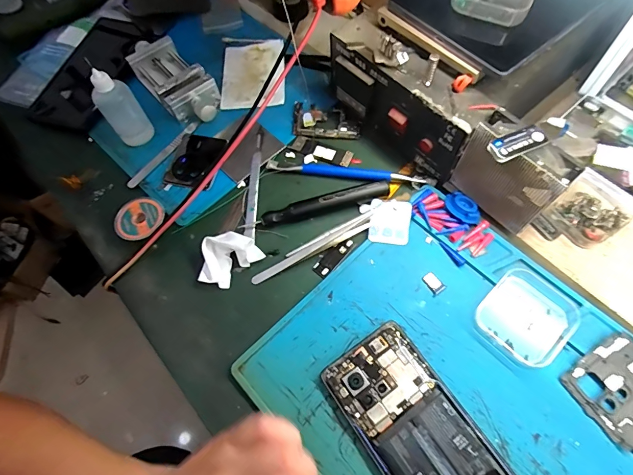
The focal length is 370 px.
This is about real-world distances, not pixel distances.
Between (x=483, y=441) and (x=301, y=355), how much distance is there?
0.144 metres

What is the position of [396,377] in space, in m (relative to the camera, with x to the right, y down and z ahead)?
(0.061, 0.107, 0.284)

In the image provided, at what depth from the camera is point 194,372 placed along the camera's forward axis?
0.993ft

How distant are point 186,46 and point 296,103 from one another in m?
0.153

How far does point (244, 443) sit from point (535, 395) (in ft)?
0.702

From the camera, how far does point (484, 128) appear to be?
285 mm

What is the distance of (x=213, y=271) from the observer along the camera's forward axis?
1.090 feet

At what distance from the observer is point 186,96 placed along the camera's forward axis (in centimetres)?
39.0

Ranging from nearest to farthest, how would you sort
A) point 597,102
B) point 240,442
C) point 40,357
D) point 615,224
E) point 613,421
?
point 240,442, point 613,421, point 615,224, point 597,102, point 40,357

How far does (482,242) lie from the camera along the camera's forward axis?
325mm

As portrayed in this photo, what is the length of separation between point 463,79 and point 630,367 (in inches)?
10.05

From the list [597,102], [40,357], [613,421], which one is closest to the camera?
[613,421]

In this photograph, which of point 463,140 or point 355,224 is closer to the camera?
point 463,140

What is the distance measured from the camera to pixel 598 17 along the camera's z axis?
31.2 centimetres

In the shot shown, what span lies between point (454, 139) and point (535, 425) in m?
0.226

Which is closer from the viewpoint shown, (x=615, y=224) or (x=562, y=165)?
(x=562, y=165)

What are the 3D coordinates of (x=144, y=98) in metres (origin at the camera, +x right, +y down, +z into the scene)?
(-0.197, -0.159, 0.431)

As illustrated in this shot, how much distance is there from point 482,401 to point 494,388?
0.047 feet

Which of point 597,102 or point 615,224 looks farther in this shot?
point 597,102

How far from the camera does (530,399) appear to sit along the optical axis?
0.276 m

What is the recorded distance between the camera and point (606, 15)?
31.8 centimetres

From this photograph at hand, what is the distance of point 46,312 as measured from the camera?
1.096 metres

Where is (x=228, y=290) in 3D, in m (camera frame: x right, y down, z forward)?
(-0.077, 0.046, 0.330)
